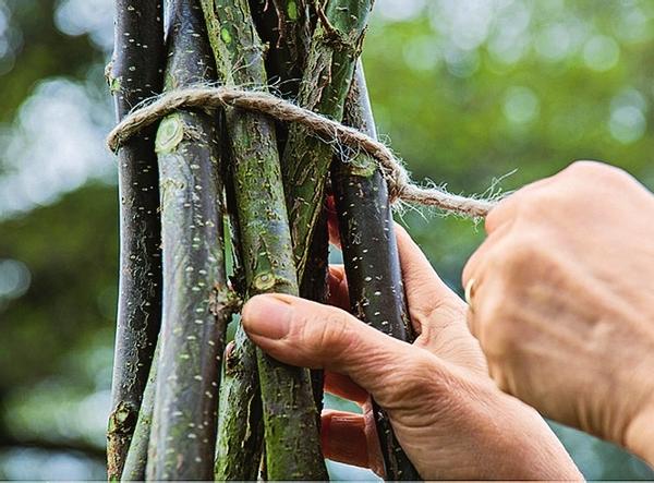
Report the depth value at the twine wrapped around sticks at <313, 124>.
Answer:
Measured from the camera, the twine wrapped around sticks at <313, 124> is 48.4 cm away.
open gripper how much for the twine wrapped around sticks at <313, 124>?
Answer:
From the image, the width of the twine wrapped around sticks at <313, 124> is estimated at 0.5 cm.
